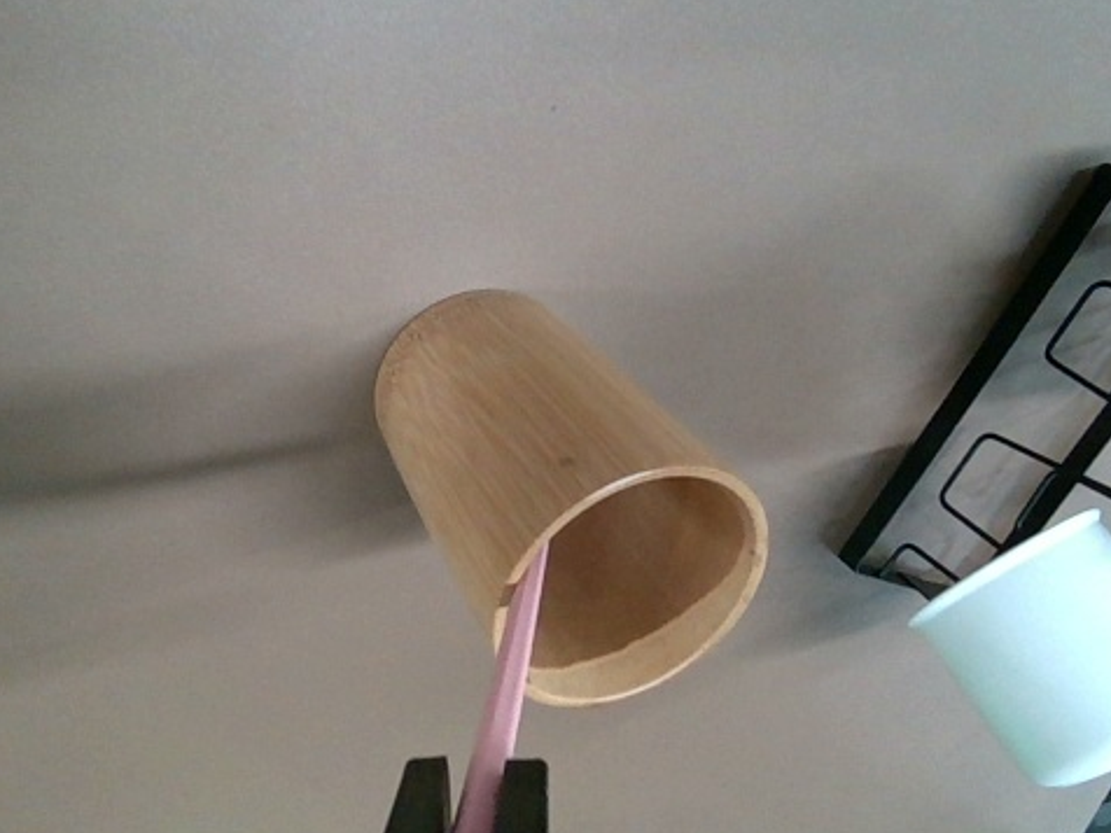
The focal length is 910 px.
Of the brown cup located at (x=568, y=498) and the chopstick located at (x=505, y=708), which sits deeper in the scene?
I'd go with the brown cup.
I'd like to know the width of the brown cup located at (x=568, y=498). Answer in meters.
I'd say 0.073 meters.
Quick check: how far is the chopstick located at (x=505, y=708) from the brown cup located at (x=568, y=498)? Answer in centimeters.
It comes to 6.7 centimeters.
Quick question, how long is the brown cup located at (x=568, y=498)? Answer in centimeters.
Around 14.8 centimeters long.
